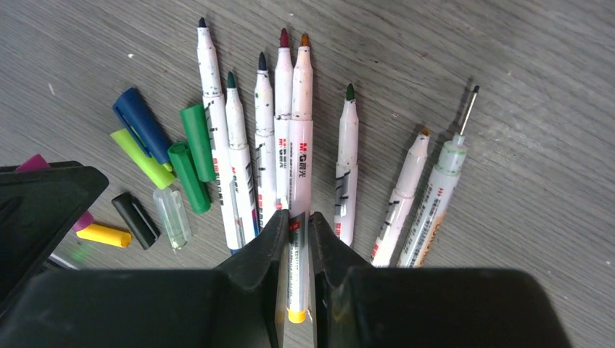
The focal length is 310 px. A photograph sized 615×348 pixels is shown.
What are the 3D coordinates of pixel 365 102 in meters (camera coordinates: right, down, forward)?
(0.026, -0.032, 0.132)

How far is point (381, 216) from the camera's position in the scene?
6.23 inches

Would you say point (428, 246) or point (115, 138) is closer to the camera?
point (428, 246)

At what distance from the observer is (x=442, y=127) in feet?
0.420

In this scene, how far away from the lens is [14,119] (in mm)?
208

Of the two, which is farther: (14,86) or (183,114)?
(14,86)

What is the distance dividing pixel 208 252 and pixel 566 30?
21.4 cm

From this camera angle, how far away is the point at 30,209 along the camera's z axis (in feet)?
0.443

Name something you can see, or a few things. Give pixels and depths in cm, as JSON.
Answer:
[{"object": "orange-tipped pen", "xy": [300, 130], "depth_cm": 13.5}]

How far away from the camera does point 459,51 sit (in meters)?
0.113

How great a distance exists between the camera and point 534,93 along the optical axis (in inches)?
4.42

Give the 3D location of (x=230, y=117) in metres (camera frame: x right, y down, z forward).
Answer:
(-0.034, -0.028, 0.146)

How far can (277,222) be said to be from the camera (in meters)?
0.119

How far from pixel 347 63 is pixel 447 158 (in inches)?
2.18

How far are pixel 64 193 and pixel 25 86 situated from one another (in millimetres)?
97

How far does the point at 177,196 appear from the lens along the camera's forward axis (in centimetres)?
19.2

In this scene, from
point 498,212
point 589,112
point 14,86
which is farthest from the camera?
point 14,86
